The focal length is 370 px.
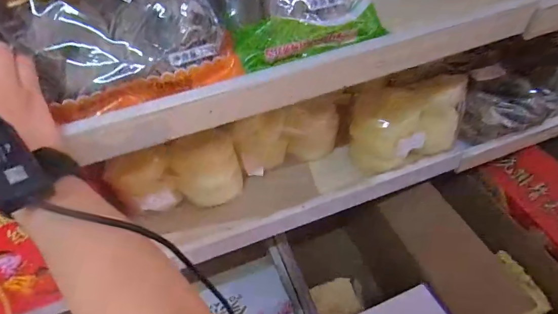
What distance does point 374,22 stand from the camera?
422 mm

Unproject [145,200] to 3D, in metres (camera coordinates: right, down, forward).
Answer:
(-0.204, 0.066, 0.558)

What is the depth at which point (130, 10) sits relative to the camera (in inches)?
13.71

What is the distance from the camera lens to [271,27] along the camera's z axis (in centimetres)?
37.8

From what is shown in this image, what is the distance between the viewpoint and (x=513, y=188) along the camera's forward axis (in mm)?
723

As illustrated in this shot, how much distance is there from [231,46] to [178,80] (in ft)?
0.223

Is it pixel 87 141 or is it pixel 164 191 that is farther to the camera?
pixel 164 191

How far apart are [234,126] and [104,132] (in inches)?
9.14

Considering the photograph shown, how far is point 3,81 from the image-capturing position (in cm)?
28.8

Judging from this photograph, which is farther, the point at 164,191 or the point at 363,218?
the point at 363,218

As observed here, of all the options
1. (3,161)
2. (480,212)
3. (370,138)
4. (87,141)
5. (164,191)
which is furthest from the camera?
(480,212)

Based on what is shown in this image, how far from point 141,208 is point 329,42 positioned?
37.3 centimetres

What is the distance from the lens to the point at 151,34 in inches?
13.89

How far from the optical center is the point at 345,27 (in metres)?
0.407

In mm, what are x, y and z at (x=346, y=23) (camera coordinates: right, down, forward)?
(74, -148, 406)

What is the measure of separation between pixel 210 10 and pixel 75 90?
15.4 centimetres

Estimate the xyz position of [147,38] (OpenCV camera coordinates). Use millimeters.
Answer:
(-126, -114, 352)

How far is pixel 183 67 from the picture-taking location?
35.8cm

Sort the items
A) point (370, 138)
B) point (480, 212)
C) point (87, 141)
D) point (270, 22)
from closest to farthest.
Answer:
point (87, 141) < point (270, 22) < point (370, 138) < point (480, 212)

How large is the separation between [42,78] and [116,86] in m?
0.066

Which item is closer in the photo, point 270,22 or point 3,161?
point 3,161

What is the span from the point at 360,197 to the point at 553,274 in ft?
1.237

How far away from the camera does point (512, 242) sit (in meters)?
0.702
